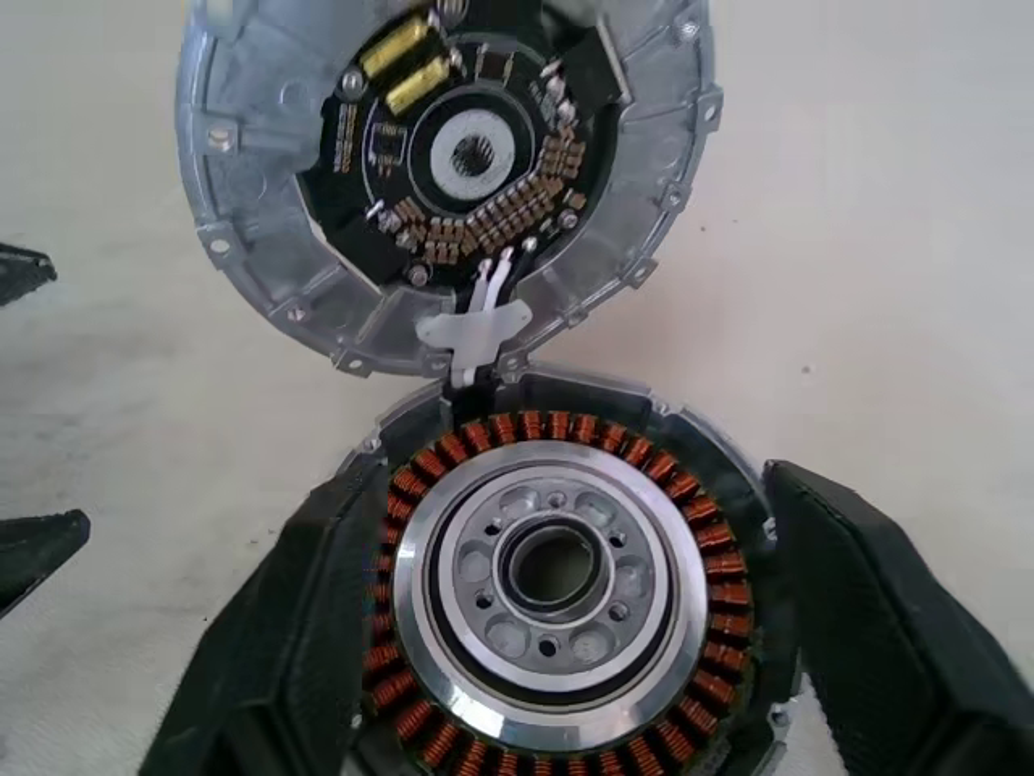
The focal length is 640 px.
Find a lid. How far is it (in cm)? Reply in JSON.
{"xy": [425, 185], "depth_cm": 11.5}
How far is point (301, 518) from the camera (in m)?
0.08
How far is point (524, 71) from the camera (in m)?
0.11
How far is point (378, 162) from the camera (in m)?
0.11
